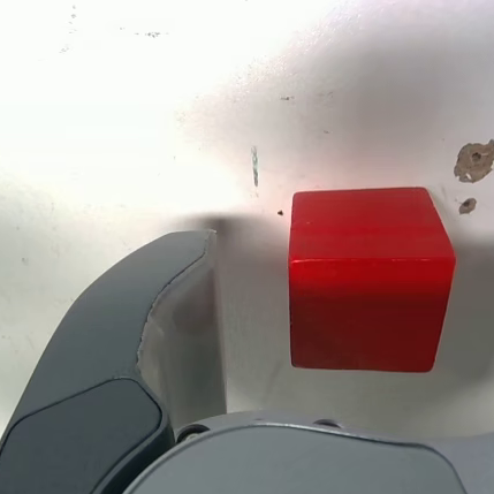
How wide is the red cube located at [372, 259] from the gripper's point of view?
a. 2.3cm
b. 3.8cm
b
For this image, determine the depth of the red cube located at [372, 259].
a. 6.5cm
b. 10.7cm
b
